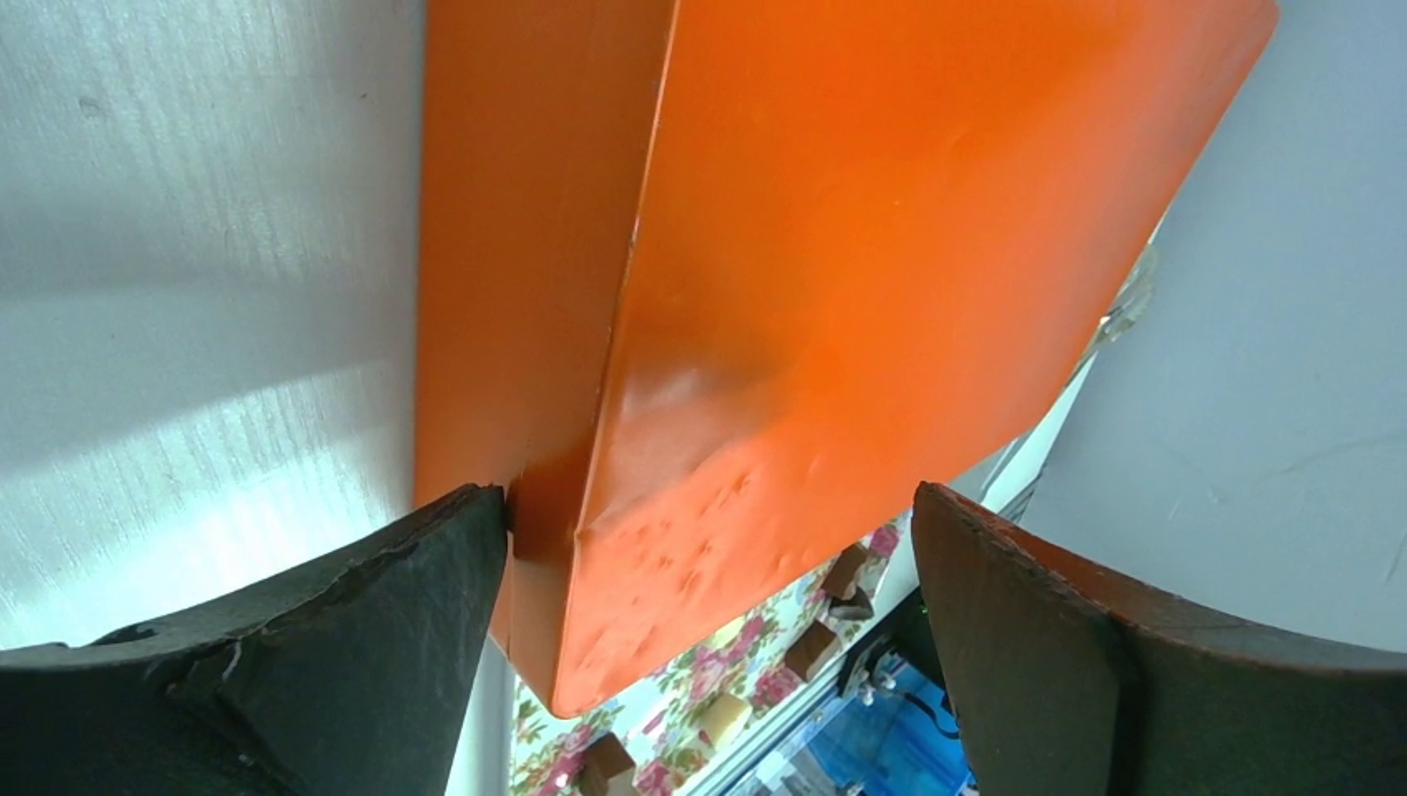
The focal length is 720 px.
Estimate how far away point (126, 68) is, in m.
0.109
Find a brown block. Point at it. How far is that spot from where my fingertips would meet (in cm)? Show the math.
Where the fingertips would meet: at (706, 494), depth ≈ 14.9 cm
Brown block: at (813, 650), depth ≈ 46.7 cm
Forward = object depth - fingertip depth = 46.7 - 14.9 = 31.8 cm
Right of the fingertips ≈ 6.7 cm
Down from the fingertips ≈ 14.1 cm
Straight-line distance = √(forward² + right² + down²) = √(31.8² + 6.7² + 14.1²) = 35.4 cm
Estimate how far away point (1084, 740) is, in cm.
7.9
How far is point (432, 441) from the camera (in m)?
0.173
